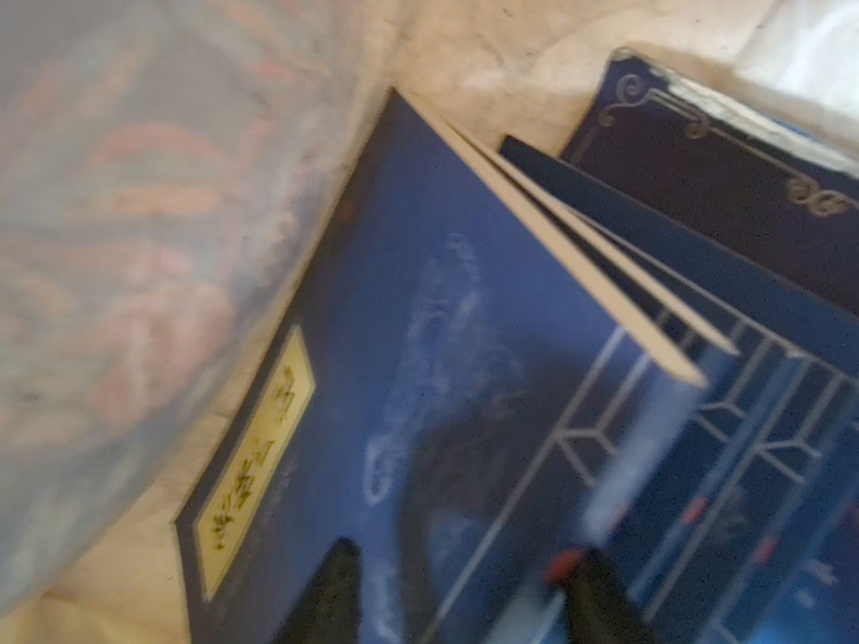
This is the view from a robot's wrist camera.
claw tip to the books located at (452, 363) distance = 0.040 m
